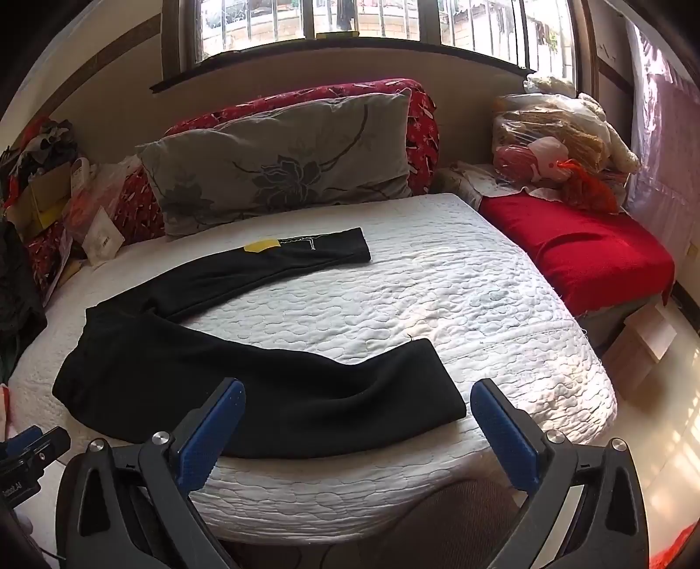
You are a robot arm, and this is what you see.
Give me the depth of point (308, 99). Report lengths in centimetres. No need to be exact. Point (308, 99) sits about 52 centimeters away.
Next, the distance between point (332, 223) and point (238, 109). Report lengths in centimetres. No need to be exact. Just about 42 centimeters.
Out of point (238, 109) and point (554, 449), which one is the farther away? It would be point (238, 109).
Is point (336, 237) out past 26 centimeters from the camera? Answer yes or no. yes
Distance of point (425, 358) from the lens in centimetres? No need to be exact. I'd estimate 24 centimeters.
